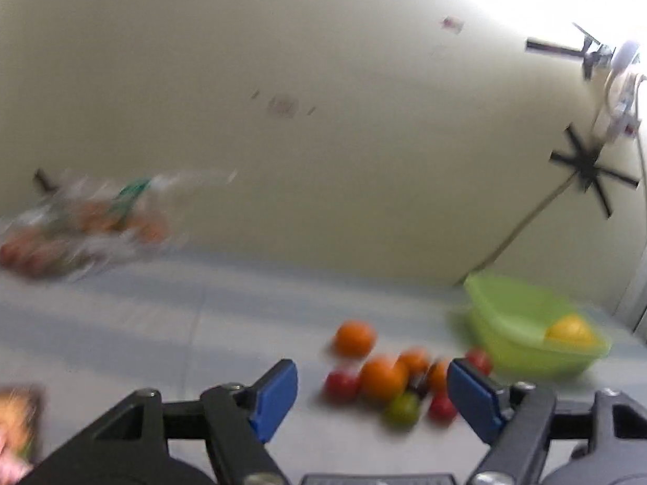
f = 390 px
(1) Quick check: width of the green fruit? Use millimeters.
Solution: 32
(2) closer to camera: the light green bowl or the green fruit?
Solution: green fruit
